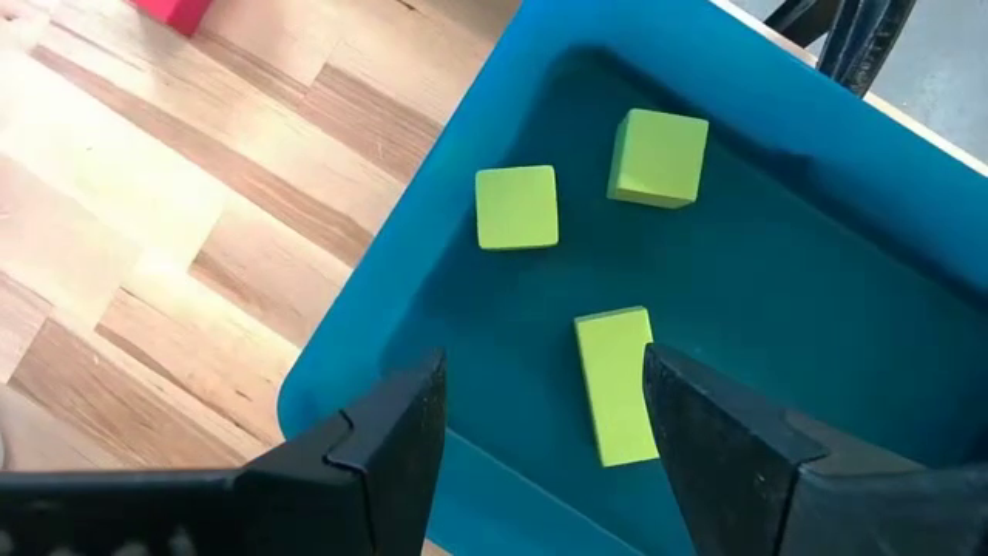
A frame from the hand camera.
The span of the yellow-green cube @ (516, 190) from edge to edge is 2.9 cm.
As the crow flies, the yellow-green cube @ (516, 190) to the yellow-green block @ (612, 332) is 6.7 cm.
